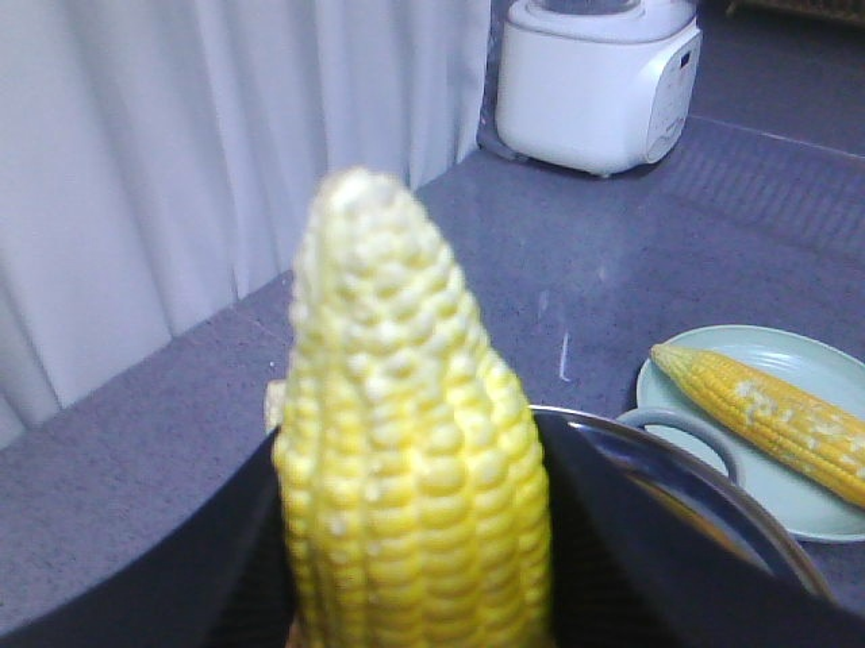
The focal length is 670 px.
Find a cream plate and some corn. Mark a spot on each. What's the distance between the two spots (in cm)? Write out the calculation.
Cream plate: at (812, 513), depth ≈ 45.3 cm
Corn: at (407, 446), depth ≈ 8.6 cm
Difference across the image ≈ 29.6 cm
Depth difference = 45.3 - 8.6 = 36.7 cm
Straight-line distance = √(difference across the image² + depth difference²) = √(29.6² + 36.7²) = 47.1 cm
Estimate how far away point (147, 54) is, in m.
0.514
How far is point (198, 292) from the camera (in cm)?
63.8
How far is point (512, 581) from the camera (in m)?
0.089
